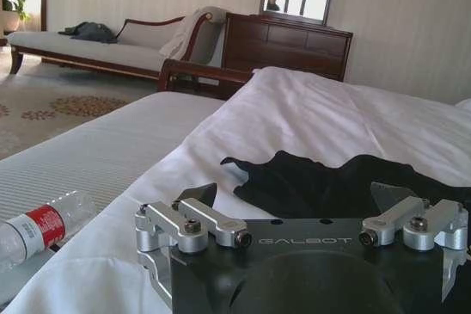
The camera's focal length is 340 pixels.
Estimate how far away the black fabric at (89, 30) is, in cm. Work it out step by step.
Real size ≈ 48.8 cm
Edge pixels: (65, 28), (114, 34)
Apparent size = √((114 − 65)² + (34 − 28)²) = 49 px
Depth = focal length × real size ÷ apparent size = 340 × 48.8 ÷ 49 = 338.6 cm
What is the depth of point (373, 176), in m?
0.565
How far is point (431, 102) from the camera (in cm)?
154.3
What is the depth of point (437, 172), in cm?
66.6
